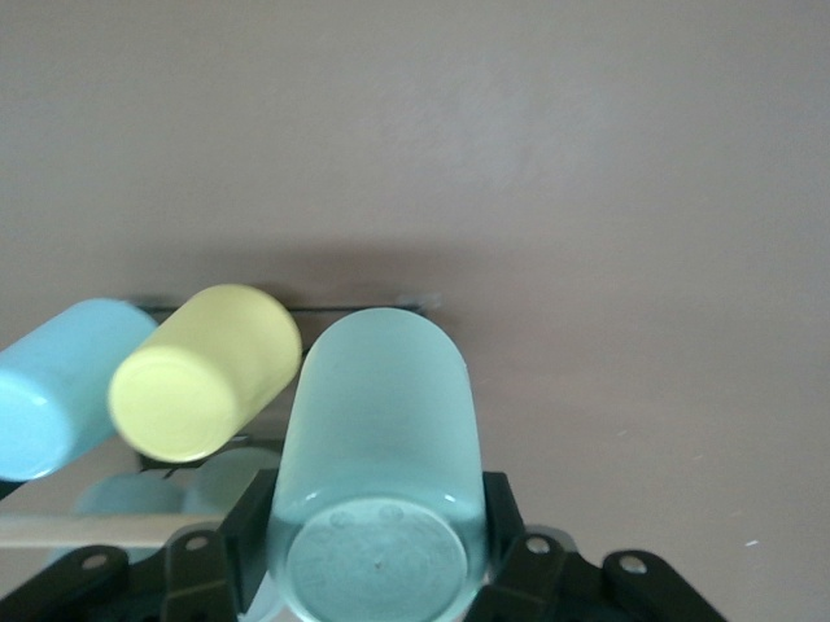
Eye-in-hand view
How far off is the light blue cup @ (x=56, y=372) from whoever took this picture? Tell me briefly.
Depth: 9.1 inches.

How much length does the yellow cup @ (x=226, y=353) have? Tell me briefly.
3.9 inches, roughly.

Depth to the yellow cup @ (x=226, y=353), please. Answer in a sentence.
Its depth is about 9.2 inches.

